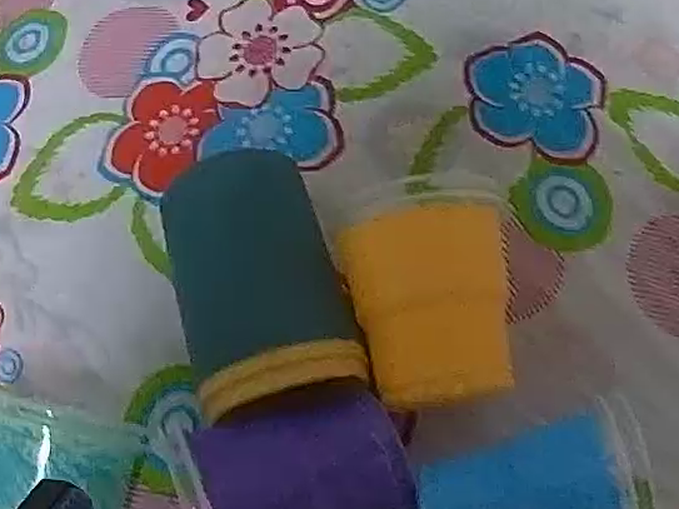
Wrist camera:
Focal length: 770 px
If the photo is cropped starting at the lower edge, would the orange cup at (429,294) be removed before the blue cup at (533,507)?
no
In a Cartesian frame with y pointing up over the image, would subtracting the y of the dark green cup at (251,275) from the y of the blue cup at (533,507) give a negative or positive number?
negative
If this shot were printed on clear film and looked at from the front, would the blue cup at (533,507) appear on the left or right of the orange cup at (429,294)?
right
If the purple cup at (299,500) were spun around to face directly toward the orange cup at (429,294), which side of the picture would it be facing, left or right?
right
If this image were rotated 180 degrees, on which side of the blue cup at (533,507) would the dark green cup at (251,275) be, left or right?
right
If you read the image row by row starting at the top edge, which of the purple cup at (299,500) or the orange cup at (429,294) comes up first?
the orange cup
